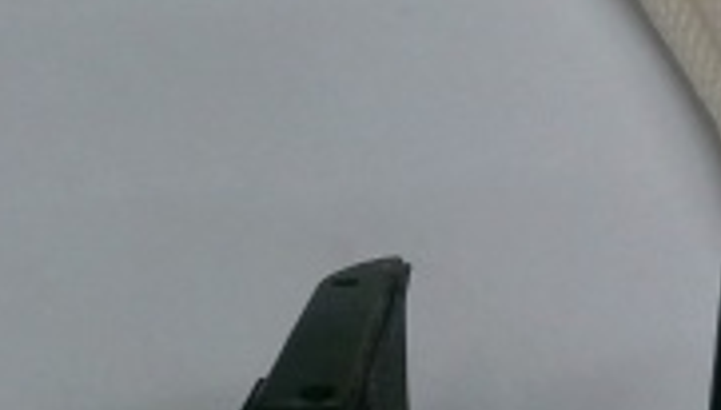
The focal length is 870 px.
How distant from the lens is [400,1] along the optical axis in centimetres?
23.1

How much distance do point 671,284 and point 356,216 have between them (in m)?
0.068

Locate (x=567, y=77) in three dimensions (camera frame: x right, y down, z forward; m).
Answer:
(0.053, -0.032, 0.216)

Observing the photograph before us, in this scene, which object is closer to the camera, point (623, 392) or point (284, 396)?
point (284, 396)

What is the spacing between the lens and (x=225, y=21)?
0.221 m

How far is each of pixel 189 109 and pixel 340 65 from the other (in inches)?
1.47

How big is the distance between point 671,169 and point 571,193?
0.027m

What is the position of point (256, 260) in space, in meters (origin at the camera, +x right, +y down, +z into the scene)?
(-0.020, 0.011, 0.176)

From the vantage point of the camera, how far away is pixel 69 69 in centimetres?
20.8

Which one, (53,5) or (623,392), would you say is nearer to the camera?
(623,392)

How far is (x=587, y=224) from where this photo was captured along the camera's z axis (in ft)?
0.610

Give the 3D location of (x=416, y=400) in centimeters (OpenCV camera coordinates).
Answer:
(1.1, 3.6, 15.8)

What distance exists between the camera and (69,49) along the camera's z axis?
0.213 m

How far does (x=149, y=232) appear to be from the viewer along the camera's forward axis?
18.0 centimetres

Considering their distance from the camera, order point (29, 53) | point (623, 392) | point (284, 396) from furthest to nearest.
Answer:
point (29, 53) → point (623, 392) → point (284, 396)

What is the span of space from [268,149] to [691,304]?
0.318ft

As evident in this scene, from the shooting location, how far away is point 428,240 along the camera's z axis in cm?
18.2

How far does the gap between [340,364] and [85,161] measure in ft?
0.410

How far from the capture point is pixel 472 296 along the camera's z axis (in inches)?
6.79

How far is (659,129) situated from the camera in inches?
8.13

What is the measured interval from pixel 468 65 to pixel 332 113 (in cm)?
3.8

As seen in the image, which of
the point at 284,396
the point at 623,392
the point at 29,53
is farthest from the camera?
the point at 29,53

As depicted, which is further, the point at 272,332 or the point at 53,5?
the point at 53,5
